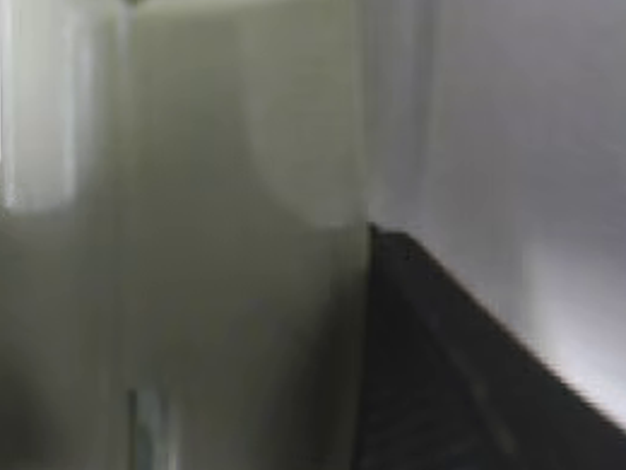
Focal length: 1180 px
- Tell me the distance between the camera and pixel 232,454. Report lengths in centimeters. Leave out the unit.
= 9.3
- Looking at this photo, what's the depth of pixel 475,355, in centimeters? Leave out the unit.
= 9.6
- Compare the depth of pixel 562,259 and pixel 287,256; which is closer to the camera?
= pixel 287,256
- What's the camera's distance to pixel 116,239, in centimeters? Leave out the unit.
= 8.1
